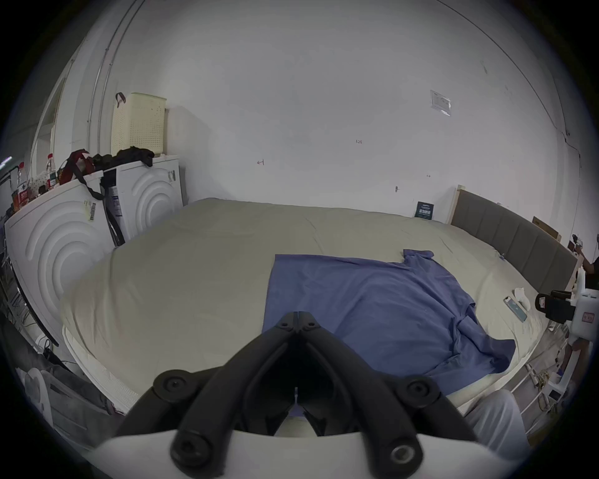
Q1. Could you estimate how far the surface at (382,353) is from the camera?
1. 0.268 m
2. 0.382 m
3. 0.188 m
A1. 1.

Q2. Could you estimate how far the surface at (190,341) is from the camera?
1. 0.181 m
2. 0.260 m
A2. 2.

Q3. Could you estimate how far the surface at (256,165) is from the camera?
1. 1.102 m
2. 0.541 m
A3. 1.

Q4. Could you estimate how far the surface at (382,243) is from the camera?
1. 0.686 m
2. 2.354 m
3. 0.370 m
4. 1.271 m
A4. 1.

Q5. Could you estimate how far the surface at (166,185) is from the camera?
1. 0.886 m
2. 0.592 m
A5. 1.

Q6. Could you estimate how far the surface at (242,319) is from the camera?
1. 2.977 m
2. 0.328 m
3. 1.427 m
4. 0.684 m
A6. 2.

